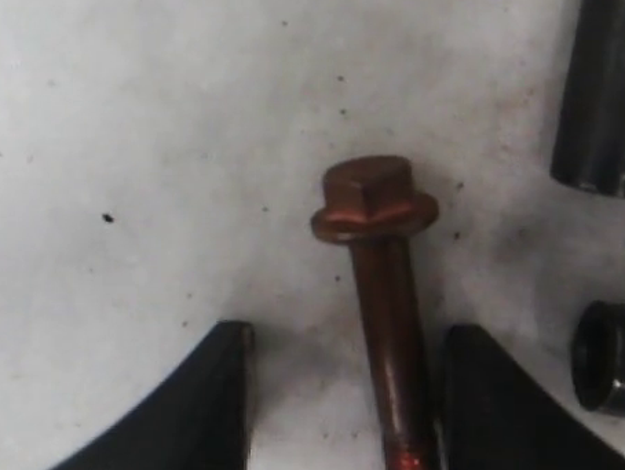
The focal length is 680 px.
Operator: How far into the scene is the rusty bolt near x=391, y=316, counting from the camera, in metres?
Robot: approximately 0.113 metres
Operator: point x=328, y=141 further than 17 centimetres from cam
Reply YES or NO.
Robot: NO
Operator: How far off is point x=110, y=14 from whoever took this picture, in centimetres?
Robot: approximately 11.6 centimetres
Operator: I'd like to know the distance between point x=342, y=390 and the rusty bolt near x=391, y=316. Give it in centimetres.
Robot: approximately 2.6 centimetres
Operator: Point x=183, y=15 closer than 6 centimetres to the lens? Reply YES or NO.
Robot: NO
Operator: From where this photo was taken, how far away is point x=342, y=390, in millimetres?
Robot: approximately 132 millimetres
